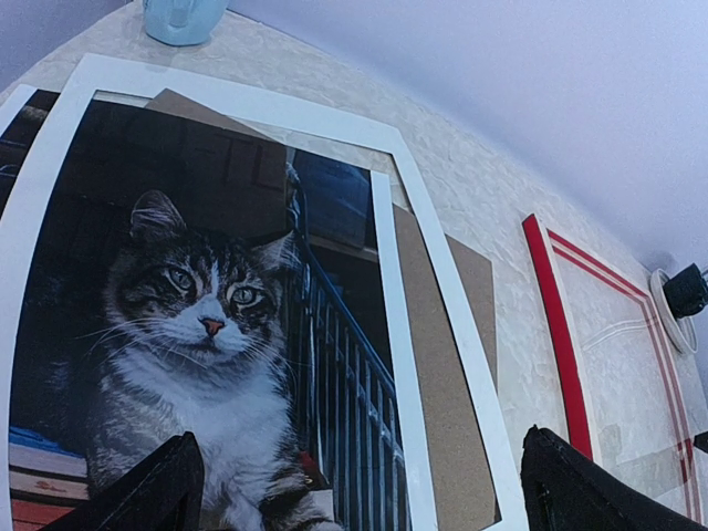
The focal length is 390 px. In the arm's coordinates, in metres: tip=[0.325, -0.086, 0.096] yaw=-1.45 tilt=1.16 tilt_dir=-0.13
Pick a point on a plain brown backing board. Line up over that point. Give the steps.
Plain brown backing board: at (437, 366)
Spot straight below the gripper: (266, 481)
Gap right in the image ~ 0.103 m
Gap up in the image ~ 0.074 m
Image right, in the arm's axes = (cos(yaw), sin(yaw)) = (cos(-1.45), sin(-1.45)) = (0.121, -0.993)
Image up, in the arm's axes = (-sin(yaw), cos(yaw)) = (0.993, 0.121)
Move = gap right * image right + gap up * image up = 0.103 * (0.121, -0.993) + 0.074 * (0.993, 0.121) = (0.086, -0.093) m
Target = tip + move = (0.325, -0.086) + (0.086, -0.093) = (0.411, -0.179) m
Length of the move = sqrt(0.086**2 + (-0.093)**2) = 0.127 m
Lined up before moving (within 0.02 m)? 0.127 >= 0.02, so no
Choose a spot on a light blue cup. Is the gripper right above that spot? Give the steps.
Light blue cup: at (183, 17)
Spot straight below the gripper: (266, 481)
Gap right in the image ~ -0.133 m
Gap up in the image ~ 0.303 m
Image right, in the arm's axes = (cos(yaw), sin(yaw)) = (cos(-1.45), sin(-1.45)) = (0.121, -0.993)
Image up, in the arm's axes = (-sin(yaw), cos(yaw)) = (0.993, 0.121)
Move = gap right * image right + gap up * image up = -0.133 * (0.121, -0.993) + 0.303 * (0.993, 0.121) = (0.285, 0.169) m
Target = tip + move = (0.325, -0.086) + (0.285, 0.169) = (0.610, 0.083) m
Length of the move = sqrt(0.285**2 + 0.169**2) = 0.331 m
Lined up (within 0.02 m)? 0.331 >= 0.02, so no
